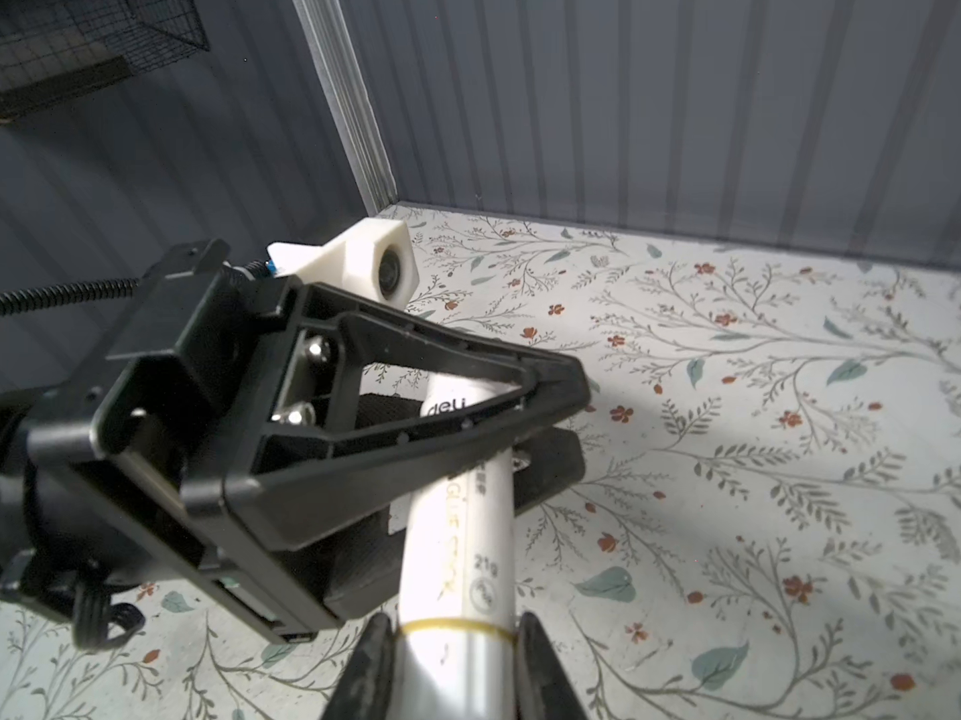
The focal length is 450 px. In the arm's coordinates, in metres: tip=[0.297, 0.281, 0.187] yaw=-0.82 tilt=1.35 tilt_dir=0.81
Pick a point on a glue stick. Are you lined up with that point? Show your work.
Glue stick: at (456, 545)
Spot straight below the gripper: (450, 638)
Gap right in the image ~ 0.006 m
Gap up in the image ~ 0.009 m
Image right, in the arm's axes = (cos(yaw), sin(yaw)) = (cos(-0.82), sin(-0.82)) = (0.682, -0.731)
Image up, in the arm's axes = (-sin(yaw), cos(yaw)) = (0.731, 0.682)
Move = gap right * image right + gap up * image up = 0.006 * (0.682, -0.731) + 0.009 * (0.731, 0.682) = (0.011, 0.002) m
Goal = tip + move = (0.297, 0.281) + (0.011, 0.002) = (0.308, 0.283) m
Length of the move = sqrt(0.011**2 + 0.002**2) = 0.011 m
Lined up (within 0.02 m)? 0.011 < 0.02, so yes
